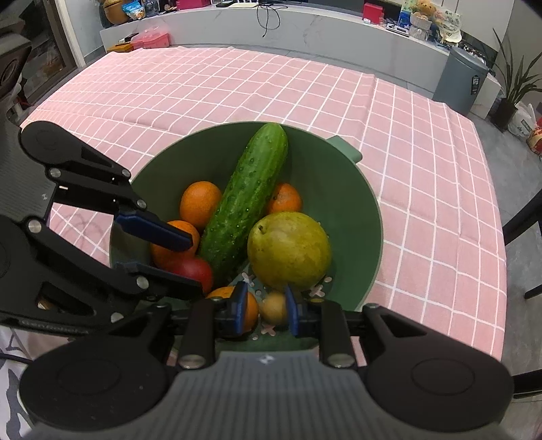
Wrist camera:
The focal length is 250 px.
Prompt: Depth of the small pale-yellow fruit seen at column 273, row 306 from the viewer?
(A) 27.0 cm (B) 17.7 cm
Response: B

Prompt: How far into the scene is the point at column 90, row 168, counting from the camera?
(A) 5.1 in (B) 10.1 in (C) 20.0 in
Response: A

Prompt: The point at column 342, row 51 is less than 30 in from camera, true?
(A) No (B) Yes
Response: A

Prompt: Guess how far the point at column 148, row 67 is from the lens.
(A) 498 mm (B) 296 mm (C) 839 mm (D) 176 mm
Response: A

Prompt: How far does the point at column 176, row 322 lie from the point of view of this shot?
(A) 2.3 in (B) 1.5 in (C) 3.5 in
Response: C

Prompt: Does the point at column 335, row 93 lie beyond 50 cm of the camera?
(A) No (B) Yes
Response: A

